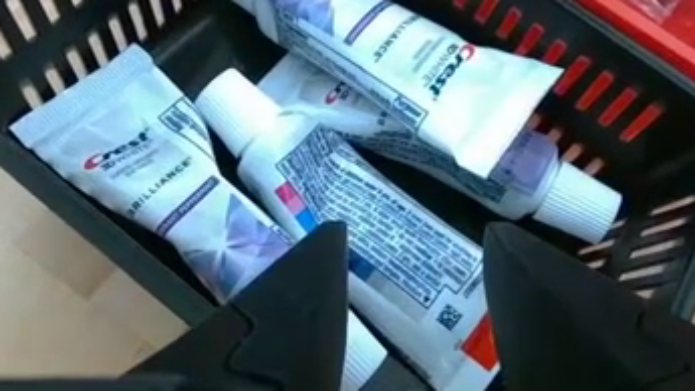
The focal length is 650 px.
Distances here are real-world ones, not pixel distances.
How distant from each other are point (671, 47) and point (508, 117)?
0.04 metres

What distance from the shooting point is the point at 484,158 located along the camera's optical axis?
149 mm

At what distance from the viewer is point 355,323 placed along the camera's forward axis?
0.491ft

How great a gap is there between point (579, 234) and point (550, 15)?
0.06 meters

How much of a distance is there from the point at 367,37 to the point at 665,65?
71 mm

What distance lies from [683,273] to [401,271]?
61mm

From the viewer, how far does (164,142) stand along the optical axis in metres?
0.15

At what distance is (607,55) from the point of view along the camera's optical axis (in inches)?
6.06

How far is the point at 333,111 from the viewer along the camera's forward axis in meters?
0.17

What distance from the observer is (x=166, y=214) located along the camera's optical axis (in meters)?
0.14

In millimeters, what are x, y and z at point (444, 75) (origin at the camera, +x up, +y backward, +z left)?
(29, -153, -23)

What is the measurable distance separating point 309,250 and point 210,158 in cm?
6.6

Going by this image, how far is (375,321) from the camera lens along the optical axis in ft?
0.53

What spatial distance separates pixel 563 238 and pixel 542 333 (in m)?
0.10

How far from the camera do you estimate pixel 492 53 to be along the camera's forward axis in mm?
157

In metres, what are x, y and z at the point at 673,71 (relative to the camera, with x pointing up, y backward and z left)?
(0.029, -0.149, -0.077)

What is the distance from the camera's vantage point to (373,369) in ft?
0.48

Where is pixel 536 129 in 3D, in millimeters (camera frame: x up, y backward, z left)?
(18, -181, -53)
